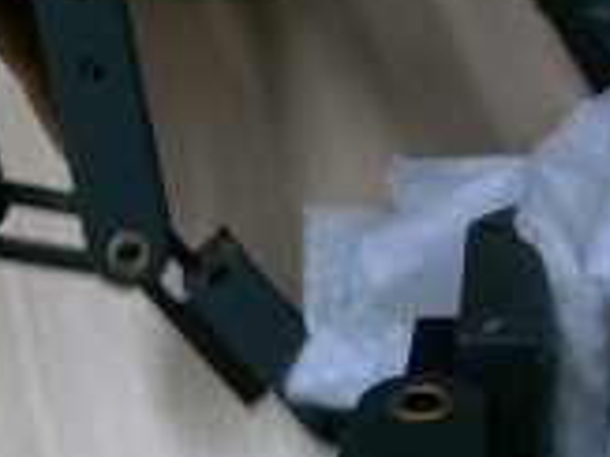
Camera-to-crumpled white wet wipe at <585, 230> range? ~3.3 in
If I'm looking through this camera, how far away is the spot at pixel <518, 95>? ~6.6 in
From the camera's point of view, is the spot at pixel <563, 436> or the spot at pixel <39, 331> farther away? the spot at pixel <39, 331>
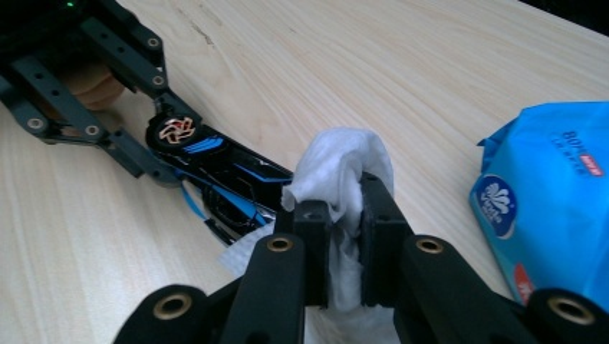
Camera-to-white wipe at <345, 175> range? ~3.6 in
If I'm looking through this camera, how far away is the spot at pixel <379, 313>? ~3.3 in
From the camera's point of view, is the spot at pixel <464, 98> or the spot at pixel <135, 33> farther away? the spot at pixel <464, 98>
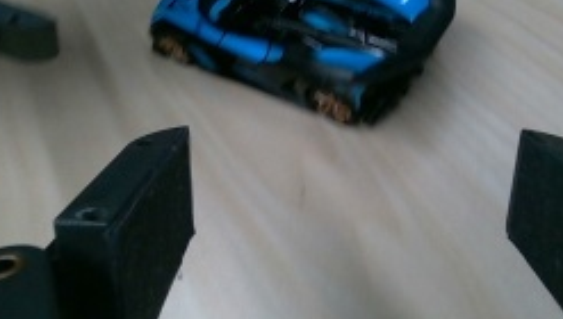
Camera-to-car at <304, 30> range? ~7.8 in
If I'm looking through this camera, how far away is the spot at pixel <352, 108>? ~7.3 in
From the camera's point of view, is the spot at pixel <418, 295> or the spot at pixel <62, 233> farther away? the spot at pixel <418, 295>
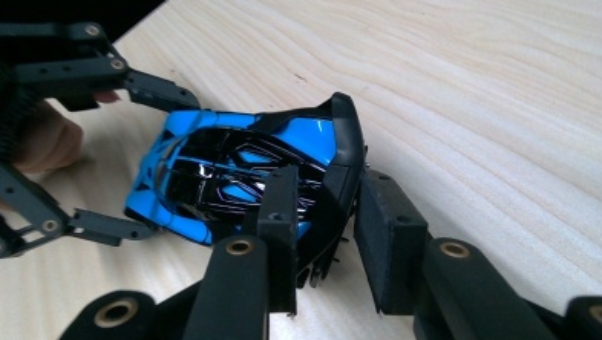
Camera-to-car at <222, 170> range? ~5.4 in
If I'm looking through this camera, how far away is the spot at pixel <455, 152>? ~5.9 in
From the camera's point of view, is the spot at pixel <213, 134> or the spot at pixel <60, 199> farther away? the spot at pixel <60, 199>
